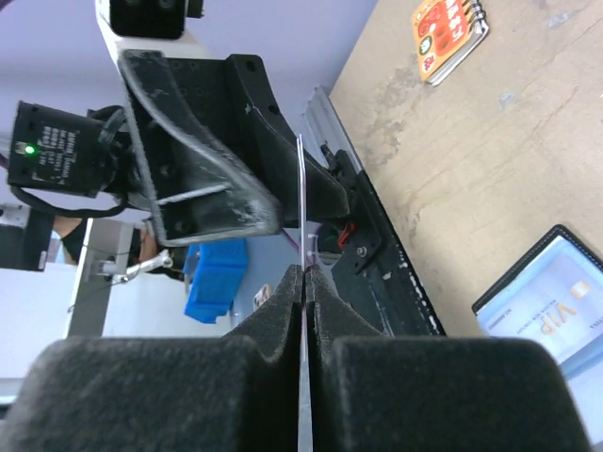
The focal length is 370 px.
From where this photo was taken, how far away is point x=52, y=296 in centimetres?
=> 244.5
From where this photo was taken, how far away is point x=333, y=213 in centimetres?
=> 17.9
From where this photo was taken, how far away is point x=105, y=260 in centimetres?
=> 118.0
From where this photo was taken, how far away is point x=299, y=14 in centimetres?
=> 58.8
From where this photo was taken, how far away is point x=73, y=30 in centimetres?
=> 55.2
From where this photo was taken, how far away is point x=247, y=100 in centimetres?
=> 20.9
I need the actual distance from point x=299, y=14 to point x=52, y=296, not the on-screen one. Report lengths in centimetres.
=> 263.4
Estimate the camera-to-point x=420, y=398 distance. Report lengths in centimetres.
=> 3.1
